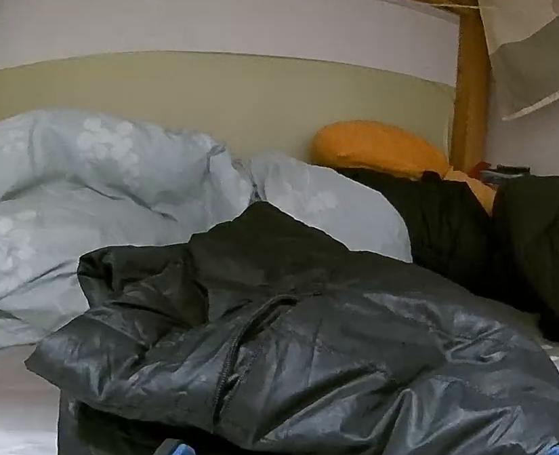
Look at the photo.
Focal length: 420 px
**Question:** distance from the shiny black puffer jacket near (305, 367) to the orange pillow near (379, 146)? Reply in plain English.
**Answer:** Approximately 853 millimetres.

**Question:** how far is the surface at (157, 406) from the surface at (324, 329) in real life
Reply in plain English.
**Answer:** Around 81 millimetres, point to point.

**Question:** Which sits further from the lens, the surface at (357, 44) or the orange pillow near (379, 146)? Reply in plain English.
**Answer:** The surface at (357, 44), it's more distant.

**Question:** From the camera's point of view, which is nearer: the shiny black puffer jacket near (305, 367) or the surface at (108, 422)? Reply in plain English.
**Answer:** The shiny black puffer jacket near (305, 367) is the nearer one.

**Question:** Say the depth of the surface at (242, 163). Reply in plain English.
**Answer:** Somewhere near 737 millimetres.

